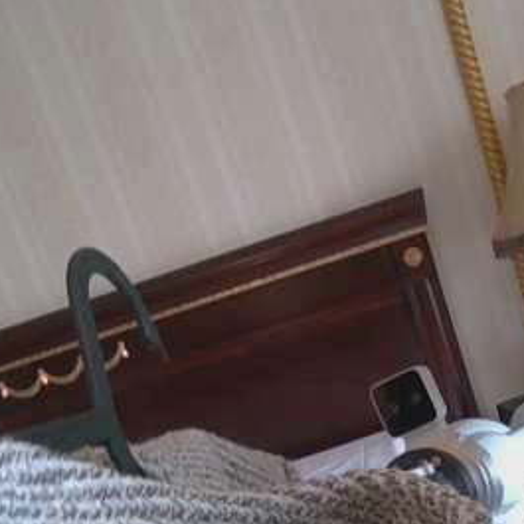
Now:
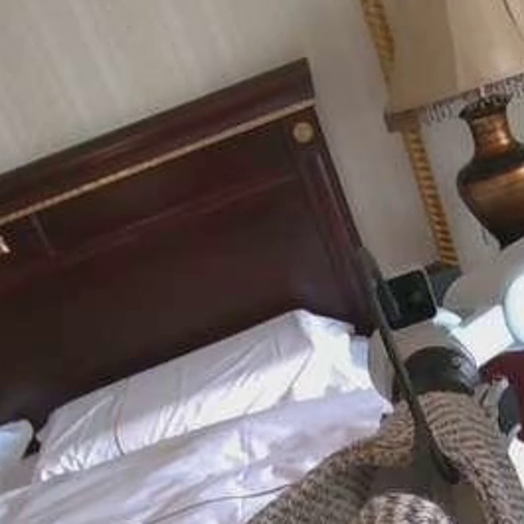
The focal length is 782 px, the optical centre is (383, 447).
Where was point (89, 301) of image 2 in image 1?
[195, 407]
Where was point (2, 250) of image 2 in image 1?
[123, 354]
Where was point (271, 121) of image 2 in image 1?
[383, 246]
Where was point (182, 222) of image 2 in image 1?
[290, 337]
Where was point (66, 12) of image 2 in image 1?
[204, 145]
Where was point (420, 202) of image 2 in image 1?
out of view
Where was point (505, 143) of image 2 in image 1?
out of view
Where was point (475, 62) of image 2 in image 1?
out of view
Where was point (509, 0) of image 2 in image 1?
out of view
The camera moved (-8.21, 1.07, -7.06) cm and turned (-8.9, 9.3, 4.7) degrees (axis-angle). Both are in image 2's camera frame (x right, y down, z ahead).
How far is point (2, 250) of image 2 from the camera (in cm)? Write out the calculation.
In image 1: (123, 354)
Lens distortion: small
With the camera's turn undone = (123, 354) rotated by (8.9, -9.3, -4.7) degrees = (-51, 245)
Parallax in x = -51 − 2 = -53 px
Pixels from centre = -51 − 383 = -434 px
Depth = (focal length × move right − pixels from centre × move ahead) / parallax = (782 × (-8.21) − (-434) × (-7.06)) / (-53) = (-6420.22 − 3064.04) / (-53) = -9484.26 / (-53) = 178.9 cm
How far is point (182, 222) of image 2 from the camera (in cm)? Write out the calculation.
In image 1: (290, 337)
Lens distortion: small
With the camera's turn undone = (290, 337) rotated by (8.9, -9.3, -4.7) degrees = (137, 217)
Parallax in x = 137 − 182 = -45 px
Pixels from centre = 137 − 383 = -246 px
Depth = (focal length × move right − pixels from centre × move ahead) / parallax = (782 × (-8.21) − (-246) × (-7.06)) / (-45) = (-6420.22 − 1736.76) / (-45) = -8156.98 / (-45) = 181.3 cm
